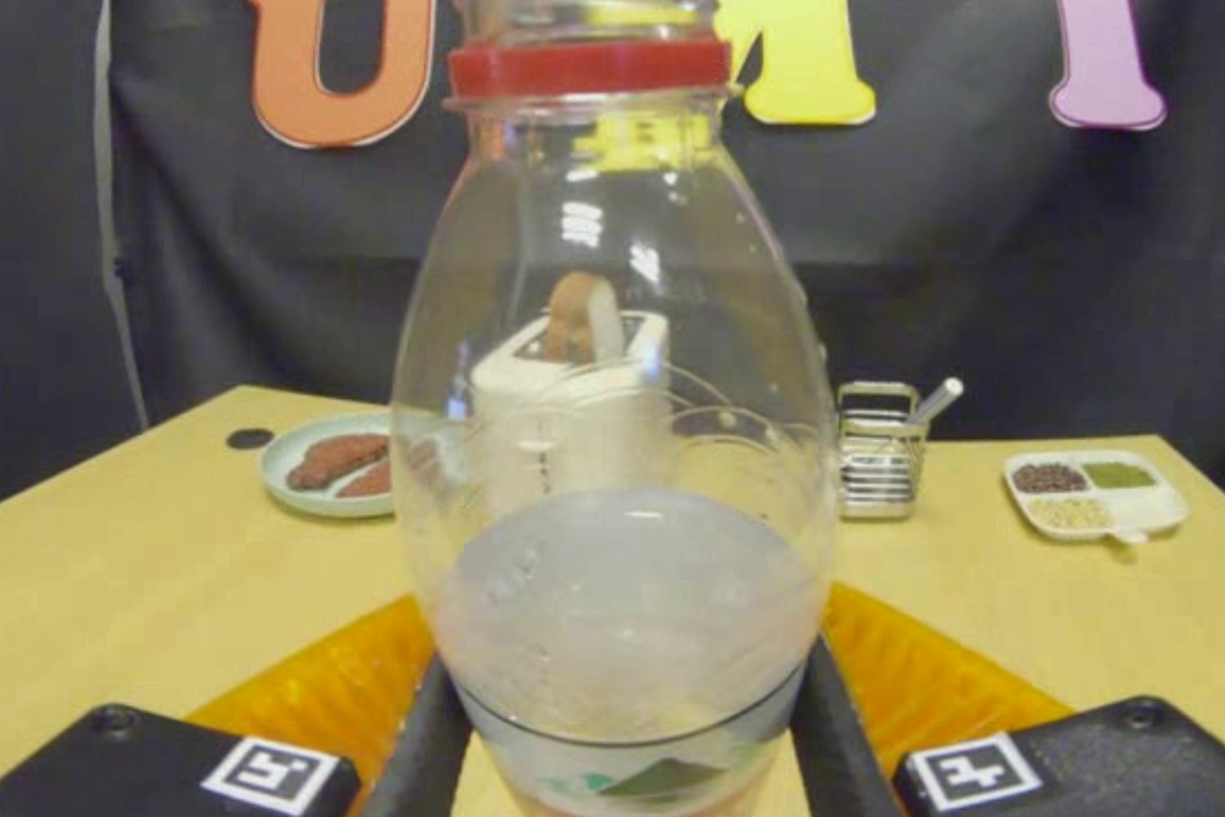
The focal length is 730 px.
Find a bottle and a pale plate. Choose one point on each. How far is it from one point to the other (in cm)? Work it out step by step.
Bottle: at (611, 396), depth ≈ 8.0 cm
Pale plate: at (305, 436), depth ≈ 68.9 cm
Gap across the image ≈ 36.0 cm
Depth gap = 68.9 - 8.0 = 60.9 cm
Total distance = √(gap across the image² + depth gap²) = √(36.0² + 60.9²) = 70.7 cm
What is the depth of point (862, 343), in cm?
77.2
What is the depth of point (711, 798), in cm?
9.6
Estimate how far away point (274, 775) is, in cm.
6.3
